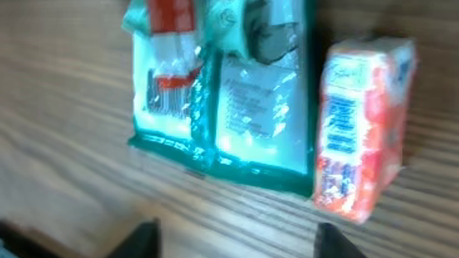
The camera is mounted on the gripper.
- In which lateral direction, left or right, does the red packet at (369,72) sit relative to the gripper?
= right
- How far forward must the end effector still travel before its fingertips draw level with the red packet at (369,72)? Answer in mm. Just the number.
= 71
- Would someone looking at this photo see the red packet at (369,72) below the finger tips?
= no
